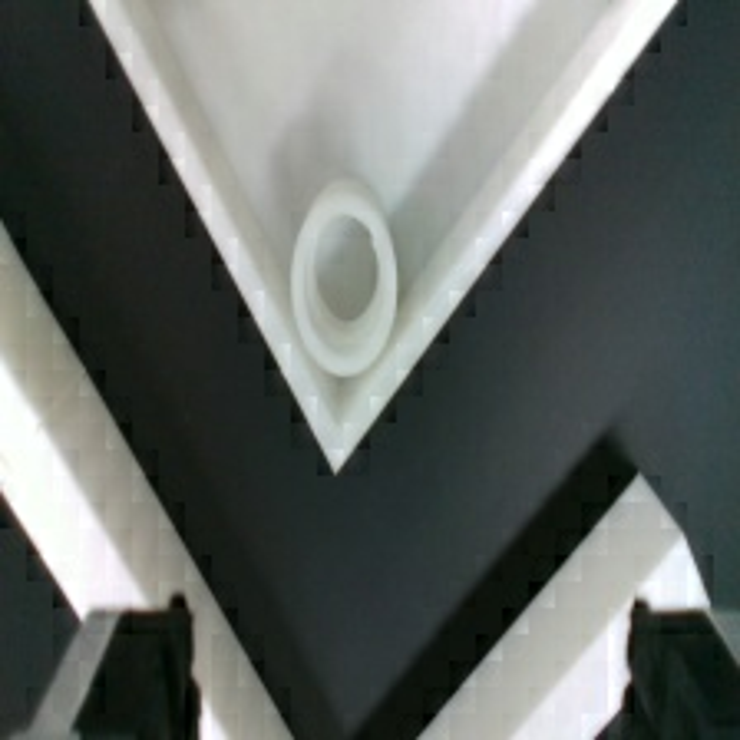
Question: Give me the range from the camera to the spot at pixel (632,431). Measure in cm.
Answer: 20.1

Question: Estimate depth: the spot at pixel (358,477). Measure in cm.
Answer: 19.9

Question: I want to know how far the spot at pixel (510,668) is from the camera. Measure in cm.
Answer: 20.2

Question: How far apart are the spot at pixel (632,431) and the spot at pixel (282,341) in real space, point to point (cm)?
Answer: 13.5

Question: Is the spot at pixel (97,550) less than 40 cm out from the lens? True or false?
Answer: true

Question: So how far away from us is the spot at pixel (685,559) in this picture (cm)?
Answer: 18.1

